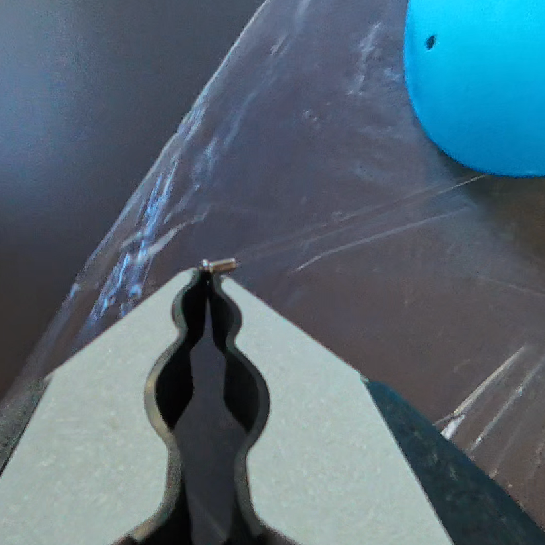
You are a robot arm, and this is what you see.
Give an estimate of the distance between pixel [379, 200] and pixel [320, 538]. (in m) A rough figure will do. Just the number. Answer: 0.13
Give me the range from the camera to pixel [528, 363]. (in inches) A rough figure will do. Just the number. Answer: 6
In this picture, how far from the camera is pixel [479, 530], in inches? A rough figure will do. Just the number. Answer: 3
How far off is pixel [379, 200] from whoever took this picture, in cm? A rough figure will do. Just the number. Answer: 18
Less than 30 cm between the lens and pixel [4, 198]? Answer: Yes
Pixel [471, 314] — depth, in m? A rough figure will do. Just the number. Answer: 0.16
